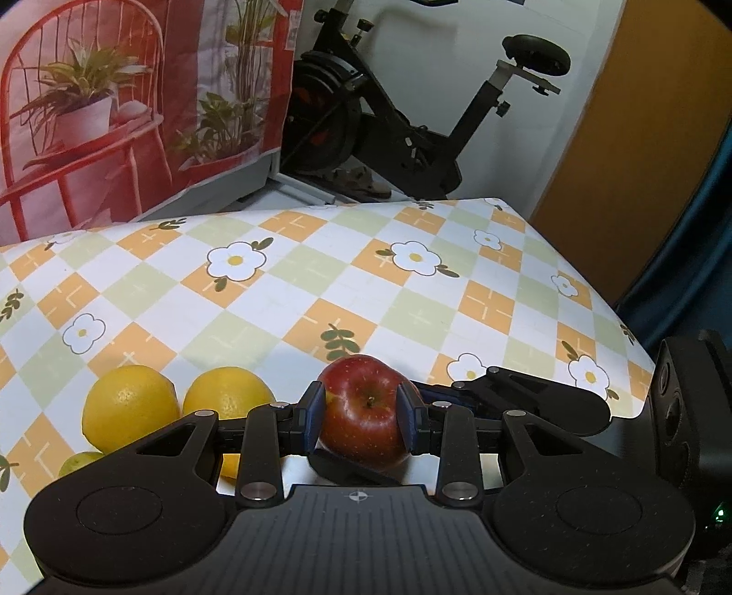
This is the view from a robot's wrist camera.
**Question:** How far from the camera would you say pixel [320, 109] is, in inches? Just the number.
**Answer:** 41.9

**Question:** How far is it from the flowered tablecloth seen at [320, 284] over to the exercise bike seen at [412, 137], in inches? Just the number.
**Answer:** 29.6

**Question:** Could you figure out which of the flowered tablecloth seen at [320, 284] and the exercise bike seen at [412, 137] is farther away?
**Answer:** exercise bike

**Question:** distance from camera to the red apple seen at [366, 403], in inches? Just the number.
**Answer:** 6.1

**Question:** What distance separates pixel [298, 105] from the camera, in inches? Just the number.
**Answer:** 42.7

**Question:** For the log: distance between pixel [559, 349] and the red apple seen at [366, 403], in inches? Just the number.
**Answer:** 9.6

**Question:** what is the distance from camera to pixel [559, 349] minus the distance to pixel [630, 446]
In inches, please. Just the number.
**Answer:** 7.1

